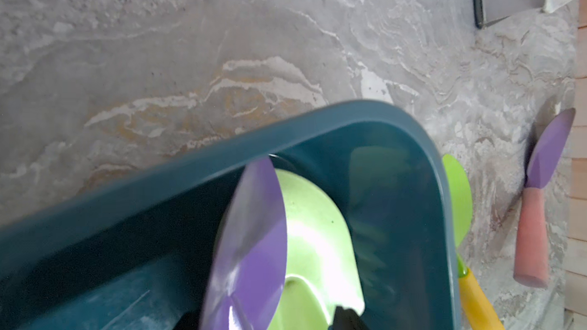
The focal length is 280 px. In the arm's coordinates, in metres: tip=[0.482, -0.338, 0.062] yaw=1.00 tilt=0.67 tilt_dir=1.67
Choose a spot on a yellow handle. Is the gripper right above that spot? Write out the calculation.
Yellow handle: at (488, 327)
Where the gripper would land: (220, 271)
Gap right in the image ~ 0.240 m
Gap up in the image ~ -0.096 m
Image right, in the arm's axes = (cos(yaw), sin(yaw)) = (cos(1.00), sin(1.00)) = (0.540, 0.841)
Image up, in the arm's axes = (-sin(yaw), cos(yaw)) = (-0.841, 0.540)
Move = gap right * image right + gap up * image up = 0.240 * (0.540, 0.841) + (-0.096) * (-0.841, 0.540) = (0.210, 0.150) m
New position = tip + move = (0.482, -0.338) + (0.210, 0.150) = (0.692, -0.188) m
Distance to move = sqrt(0.210**2 + 0.150**2) = 0.258 m
Lined up (within 0.02 m)? 0.258 >= 0.02, so no
